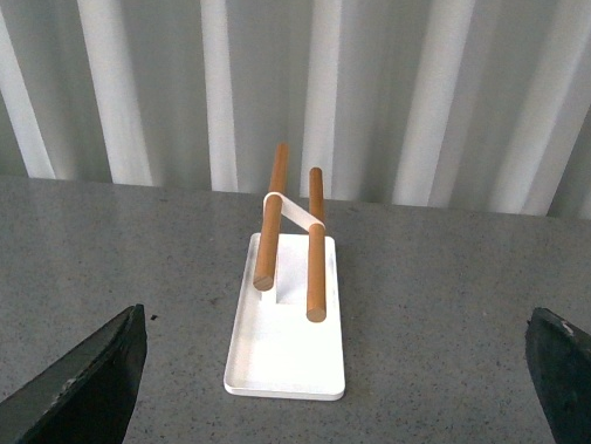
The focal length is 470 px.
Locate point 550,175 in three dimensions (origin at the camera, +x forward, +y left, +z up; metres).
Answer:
(0.683, -0.372, 0.068)

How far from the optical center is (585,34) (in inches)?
22.29

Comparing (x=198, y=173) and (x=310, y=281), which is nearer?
(x=310, y=281)

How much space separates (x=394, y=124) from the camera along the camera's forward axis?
26.58 inches

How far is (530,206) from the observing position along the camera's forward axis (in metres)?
0.711

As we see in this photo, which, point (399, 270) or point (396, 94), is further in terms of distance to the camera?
point (396, 94)

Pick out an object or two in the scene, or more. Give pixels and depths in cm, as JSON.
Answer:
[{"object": "desktop", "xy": [442, 337], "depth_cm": 47.4}, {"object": "tray", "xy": [284, 343], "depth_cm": 45.4}]

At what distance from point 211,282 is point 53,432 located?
1.553 feet

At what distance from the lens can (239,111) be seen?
64.3 cm

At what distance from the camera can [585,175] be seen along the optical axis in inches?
28.28

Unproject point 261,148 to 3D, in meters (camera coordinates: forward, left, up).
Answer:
(0.690, 0.050, 0.108)

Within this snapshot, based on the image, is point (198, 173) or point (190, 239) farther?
point (198, 173)

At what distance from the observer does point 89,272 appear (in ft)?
1.779

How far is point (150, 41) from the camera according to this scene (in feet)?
2.051

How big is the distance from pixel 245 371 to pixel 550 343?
14.25 inches

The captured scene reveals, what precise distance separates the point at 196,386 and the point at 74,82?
1.652ft

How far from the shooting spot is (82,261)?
1.837ft

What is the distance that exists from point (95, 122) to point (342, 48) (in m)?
0.390
